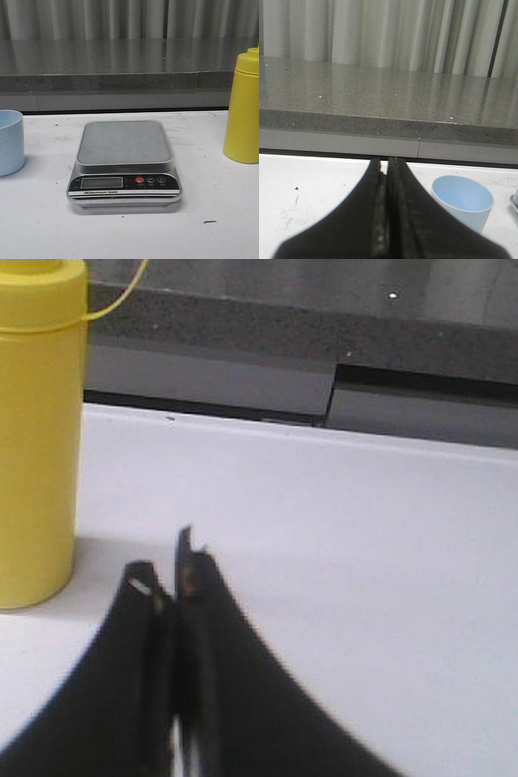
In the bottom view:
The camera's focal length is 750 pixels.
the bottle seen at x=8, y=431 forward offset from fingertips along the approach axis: 19.1cm.
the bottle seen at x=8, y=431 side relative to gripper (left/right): Left.
